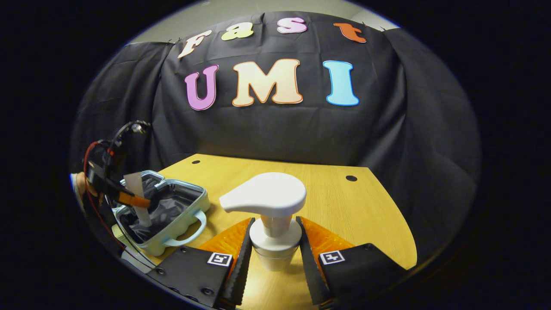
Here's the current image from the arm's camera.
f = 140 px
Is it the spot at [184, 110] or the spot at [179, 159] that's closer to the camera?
the spot at [184, 110]
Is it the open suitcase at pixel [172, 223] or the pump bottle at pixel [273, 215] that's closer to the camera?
the pump bottle
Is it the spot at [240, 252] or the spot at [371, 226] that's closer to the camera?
the spot at [240, 252]
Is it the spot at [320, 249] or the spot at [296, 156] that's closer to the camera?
the spot at [320, 249]
